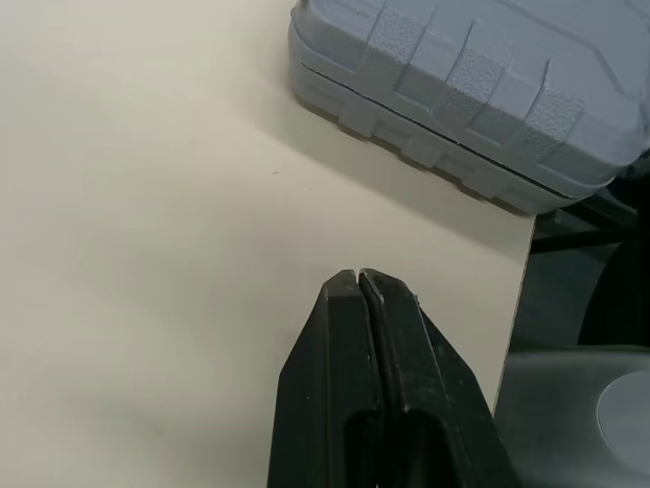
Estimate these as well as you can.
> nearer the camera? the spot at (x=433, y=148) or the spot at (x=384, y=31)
spot at (x=384, y=31)
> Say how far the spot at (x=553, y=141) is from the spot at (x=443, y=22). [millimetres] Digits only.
45
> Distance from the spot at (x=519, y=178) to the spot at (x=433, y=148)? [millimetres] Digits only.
29
